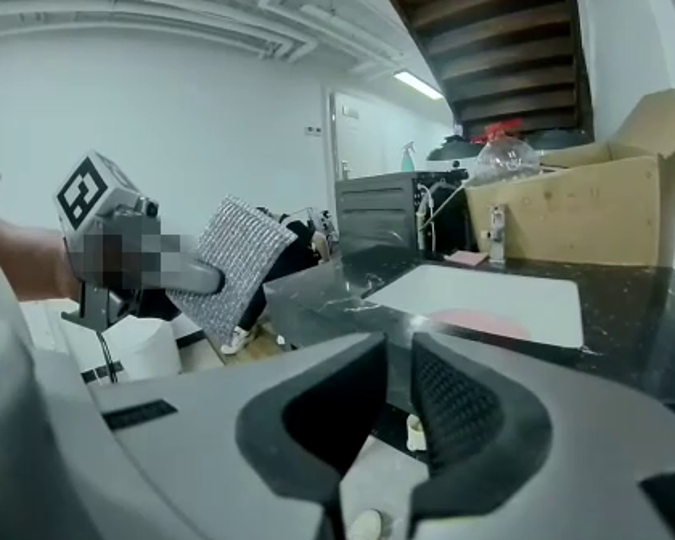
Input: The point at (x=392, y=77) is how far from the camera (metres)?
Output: The depth is 2.938 m.
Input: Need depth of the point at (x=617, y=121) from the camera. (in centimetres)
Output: Approximately 61.8 cm.
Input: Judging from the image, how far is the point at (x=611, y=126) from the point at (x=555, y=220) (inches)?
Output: The distance is about 57.7 in.
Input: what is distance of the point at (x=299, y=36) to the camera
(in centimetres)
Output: Close to 164.9 cm.
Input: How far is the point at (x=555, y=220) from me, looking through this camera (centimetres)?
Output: Its depth is about 46.3 cm.
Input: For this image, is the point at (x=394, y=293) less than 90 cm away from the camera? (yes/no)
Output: Yes
